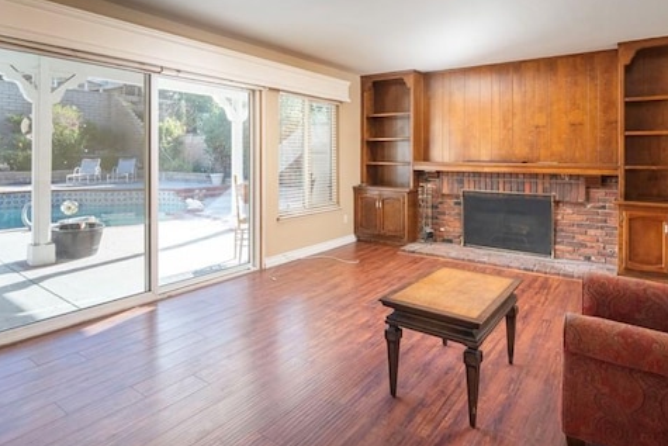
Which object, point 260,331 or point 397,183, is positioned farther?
point 397,183

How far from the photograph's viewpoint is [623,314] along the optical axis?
2.09 metres

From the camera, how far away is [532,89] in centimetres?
533

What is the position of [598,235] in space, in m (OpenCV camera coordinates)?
(3.17, 0.15, 5.08)

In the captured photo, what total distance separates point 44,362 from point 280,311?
1.62 metres

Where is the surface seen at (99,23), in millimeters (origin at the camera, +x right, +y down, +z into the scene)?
(-1751, -1496, 3394)

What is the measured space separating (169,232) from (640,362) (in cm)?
394

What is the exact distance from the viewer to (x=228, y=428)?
2.13 meters

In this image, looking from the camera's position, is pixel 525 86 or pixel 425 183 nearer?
pixel 525 86

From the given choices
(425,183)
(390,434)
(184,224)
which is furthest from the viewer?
(425,183)

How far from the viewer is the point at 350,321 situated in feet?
11.4

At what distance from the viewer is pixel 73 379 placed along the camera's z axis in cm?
264

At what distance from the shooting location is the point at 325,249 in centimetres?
610

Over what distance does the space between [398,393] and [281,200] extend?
348cm

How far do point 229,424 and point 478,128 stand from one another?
4984mm

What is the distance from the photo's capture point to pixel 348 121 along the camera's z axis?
639 cm

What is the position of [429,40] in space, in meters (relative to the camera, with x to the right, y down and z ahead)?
(0.99, -1.88, 4.46)

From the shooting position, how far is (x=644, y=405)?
4.92 feet

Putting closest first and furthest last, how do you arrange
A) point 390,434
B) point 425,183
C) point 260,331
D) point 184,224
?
point 390,434 < point 260,331 < point 184,224 < point 425,183

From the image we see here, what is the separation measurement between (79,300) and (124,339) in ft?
2.49

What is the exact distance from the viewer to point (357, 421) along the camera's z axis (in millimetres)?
2155

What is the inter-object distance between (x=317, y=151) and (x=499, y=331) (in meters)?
3.63
